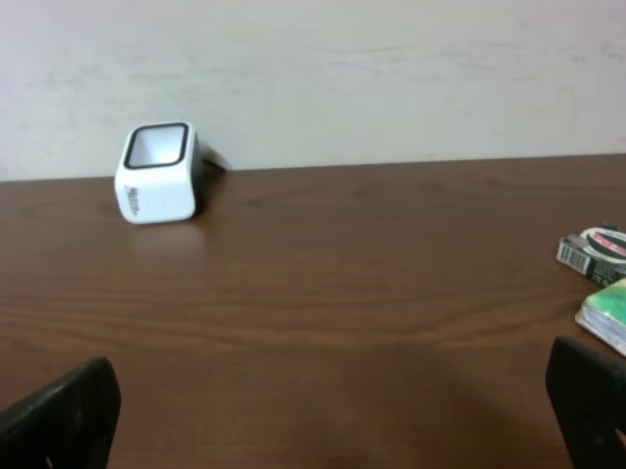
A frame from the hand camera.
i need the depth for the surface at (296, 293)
The camera is 38.0 centimeters from the surface at (296, 293).
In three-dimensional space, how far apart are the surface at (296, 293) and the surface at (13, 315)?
25.8 centimeters or so.
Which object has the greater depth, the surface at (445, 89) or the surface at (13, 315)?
The surface at (445, 89) is further.
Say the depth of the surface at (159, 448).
Approximately 26.4 centimeters.
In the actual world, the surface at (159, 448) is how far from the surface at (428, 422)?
About 16.8 centimeters apart.
